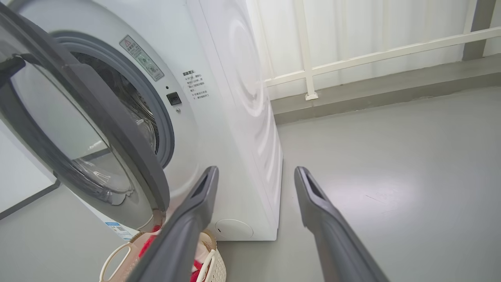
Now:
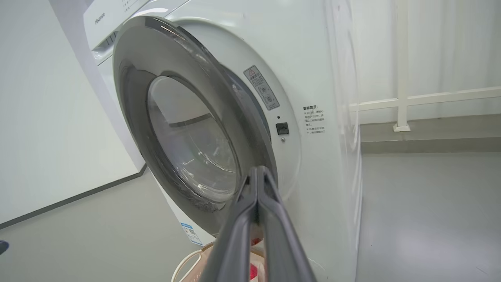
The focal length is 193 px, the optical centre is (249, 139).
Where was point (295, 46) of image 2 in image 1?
[158, 11]
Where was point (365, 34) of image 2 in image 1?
[271, 11]
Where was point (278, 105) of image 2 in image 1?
[162, 74]
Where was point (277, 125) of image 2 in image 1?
[168, 96]
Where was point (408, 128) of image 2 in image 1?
[316, 96]
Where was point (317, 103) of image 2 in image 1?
[193, 68]
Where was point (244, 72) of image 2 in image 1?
[120, 43]
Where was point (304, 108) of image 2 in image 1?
[184, 74]
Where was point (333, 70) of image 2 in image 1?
[199, 33]
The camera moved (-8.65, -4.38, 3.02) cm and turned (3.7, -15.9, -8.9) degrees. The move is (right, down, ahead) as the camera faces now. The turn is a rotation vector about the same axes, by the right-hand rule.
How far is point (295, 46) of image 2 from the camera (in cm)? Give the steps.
Match in image 1: (158, 11)
Lens distortion: small
Corrected for the turn = (158, 11) rotated by (-3.7, 15.9, 8.9) degrees = (236, 29)
Parallax in x = 236 - 295 = -59 px
Pixels from centre = 236 - 249 = -13 px
Depth = (focal length * move right - pixels from centre * move ahead) / parallax = (193 * (-8.65) - (-13) * 3.02) / (-59) = (-1669.45 - (-39.26)) / (-59) = -1630.19 / (-59) = 27.6 cm
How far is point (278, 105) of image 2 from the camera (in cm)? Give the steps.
Match in image 1: (162, 74)
Lens distortion: small
Corrected for the turn = (162, 74) rotated by (-3.7, 15.9, 8.9) degrees = (230, 84)
Parallax in x = 230 - 278 = -48 px
Pixels from centre = 230 - 249 = -19 px
Depth = (focal length * move right - pixels from centre * move ahead) / parallax = (193 * (-8.65) - (-19) * 3.02) / (-48) = (-1669.45 - (-57.38)) / (-48) = -1612.07 / (-48) = 33.6 cm
